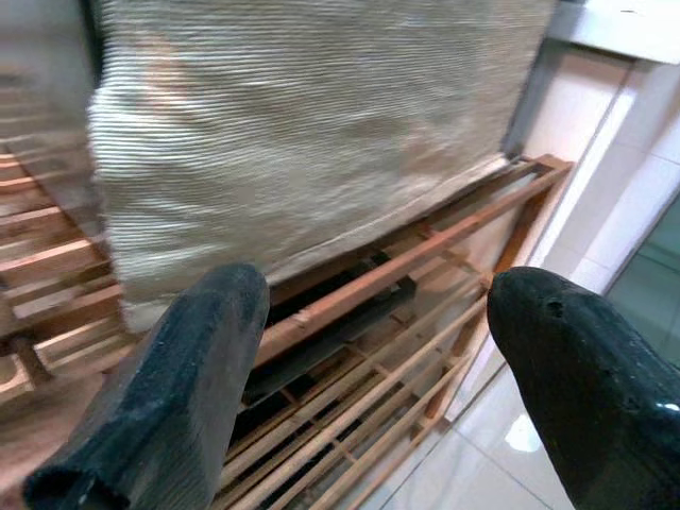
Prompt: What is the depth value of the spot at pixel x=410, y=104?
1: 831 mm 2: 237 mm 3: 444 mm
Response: 2: 237 mm

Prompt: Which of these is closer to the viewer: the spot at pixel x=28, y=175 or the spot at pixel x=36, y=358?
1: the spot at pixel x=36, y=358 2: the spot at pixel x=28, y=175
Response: 1: the spot at pixel x=36, y=358

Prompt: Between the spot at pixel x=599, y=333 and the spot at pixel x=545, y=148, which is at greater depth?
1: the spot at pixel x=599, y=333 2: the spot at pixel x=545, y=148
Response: 2: the spot at pixel x=545, y=148

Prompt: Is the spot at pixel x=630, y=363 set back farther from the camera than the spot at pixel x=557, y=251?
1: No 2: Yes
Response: 1: No

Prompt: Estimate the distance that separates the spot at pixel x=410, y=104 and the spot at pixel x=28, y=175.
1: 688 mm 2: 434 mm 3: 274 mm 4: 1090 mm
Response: 3: 274 mm

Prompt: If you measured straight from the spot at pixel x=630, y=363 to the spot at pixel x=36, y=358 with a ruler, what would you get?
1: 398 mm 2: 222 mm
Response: 2: 222 mm

